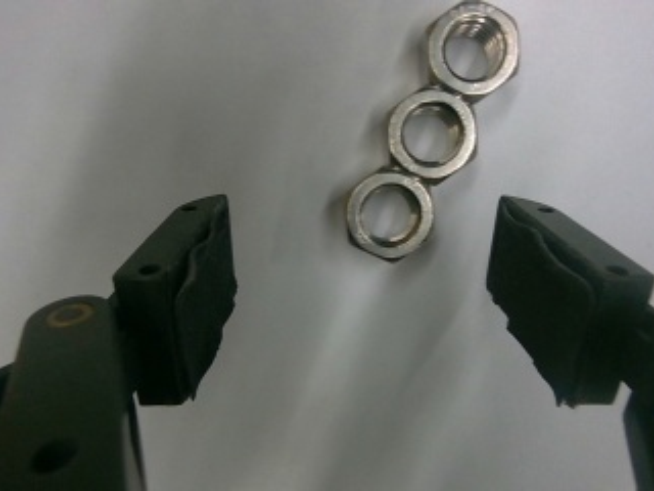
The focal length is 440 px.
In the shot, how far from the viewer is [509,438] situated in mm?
125

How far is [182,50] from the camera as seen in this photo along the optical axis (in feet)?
0.38

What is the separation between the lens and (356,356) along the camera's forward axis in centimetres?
12.3

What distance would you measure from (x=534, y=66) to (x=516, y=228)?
0.167 ft

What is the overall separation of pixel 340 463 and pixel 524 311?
72 millimetres

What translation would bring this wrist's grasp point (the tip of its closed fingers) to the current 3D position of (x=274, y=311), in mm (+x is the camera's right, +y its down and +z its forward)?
(-26, 12, 10)

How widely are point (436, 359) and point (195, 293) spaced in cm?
7.3

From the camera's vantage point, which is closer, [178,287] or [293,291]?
[178,287]

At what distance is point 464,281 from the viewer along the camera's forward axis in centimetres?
12.0

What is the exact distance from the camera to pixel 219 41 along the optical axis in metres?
0.11

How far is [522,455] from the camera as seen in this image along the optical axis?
0.410ft

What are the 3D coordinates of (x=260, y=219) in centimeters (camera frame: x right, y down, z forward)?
(-1.8, -0.7, 11.9)

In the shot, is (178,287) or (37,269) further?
(37,269)

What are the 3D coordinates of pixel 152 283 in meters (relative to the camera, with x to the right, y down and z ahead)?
(-0.027, 0.006, 0.070)

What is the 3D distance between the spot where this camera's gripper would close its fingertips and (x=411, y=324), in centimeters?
2.1

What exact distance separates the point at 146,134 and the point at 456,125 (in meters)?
0.08

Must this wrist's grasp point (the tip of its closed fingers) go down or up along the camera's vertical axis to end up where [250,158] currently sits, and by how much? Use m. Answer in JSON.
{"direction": "up", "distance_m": 0.029}

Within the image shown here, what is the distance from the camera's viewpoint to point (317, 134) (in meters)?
0.12

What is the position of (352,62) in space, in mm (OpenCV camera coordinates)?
(7, -47, 114)

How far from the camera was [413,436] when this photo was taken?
12.5 centimetres

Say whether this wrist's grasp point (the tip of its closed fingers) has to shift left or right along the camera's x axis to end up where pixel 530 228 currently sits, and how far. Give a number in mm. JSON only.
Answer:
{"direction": "right", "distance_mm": 28}

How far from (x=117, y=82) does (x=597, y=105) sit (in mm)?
126

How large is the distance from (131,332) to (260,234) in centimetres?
5.2

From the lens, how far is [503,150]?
0.380 ft

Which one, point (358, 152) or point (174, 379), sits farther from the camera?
point (358, 152)
